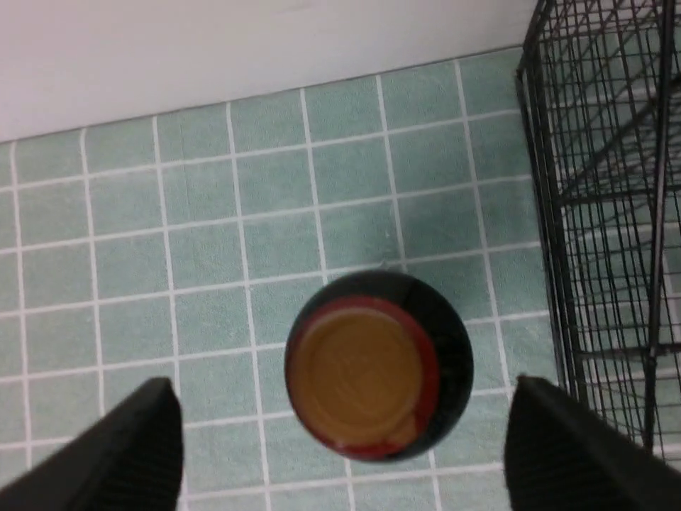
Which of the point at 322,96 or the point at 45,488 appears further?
the point at 322,96

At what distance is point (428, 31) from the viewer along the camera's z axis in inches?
14.22

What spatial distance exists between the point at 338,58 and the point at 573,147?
5.84 inches

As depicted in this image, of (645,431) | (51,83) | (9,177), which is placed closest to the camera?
(645,431)

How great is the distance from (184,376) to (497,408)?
188mm

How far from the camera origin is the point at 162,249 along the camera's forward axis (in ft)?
1.338

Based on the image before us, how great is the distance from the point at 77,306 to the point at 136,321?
41 millimetres

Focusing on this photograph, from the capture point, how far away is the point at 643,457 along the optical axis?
8.6 cm

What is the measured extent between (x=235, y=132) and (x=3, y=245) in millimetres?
170

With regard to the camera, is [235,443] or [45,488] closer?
[45,488]

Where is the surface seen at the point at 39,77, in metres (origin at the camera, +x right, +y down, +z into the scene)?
(-0.165, -0.097, 0.351)

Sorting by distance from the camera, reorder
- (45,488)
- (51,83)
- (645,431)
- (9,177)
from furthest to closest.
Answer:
(9,177) → (51,83) → (645,431) → (45,488)

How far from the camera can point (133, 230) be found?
413 millimetres

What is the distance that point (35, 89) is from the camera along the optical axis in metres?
0.364

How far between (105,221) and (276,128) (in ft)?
0.414

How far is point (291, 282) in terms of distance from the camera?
39.5 centimetres

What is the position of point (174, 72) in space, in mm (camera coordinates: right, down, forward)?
(-96, -106, 371)

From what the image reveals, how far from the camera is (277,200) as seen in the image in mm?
406

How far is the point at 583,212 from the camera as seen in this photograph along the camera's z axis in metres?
0.383

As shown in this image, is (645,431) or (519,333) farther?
(519,333)

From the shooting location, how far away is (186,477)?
380 mm

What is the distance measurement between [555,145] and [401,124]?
0.093 meters

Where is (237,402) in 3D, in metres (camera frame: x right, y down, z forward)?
(-0.062, 0.089, 0.385)
